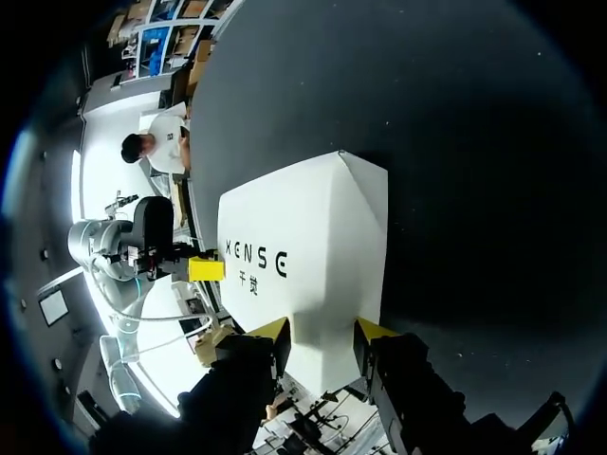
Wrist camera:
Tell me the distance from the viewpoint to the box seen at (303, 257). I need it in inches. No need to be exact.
4
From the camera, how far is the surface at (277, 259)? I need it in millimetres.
122
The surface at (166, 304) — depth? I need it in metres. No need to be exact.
2.42
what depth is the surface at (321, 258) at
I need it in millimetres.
92
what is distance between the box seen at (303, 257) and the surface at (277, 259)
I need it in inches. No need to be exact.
1
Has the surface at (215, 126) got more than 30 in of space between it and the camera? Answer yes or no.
no
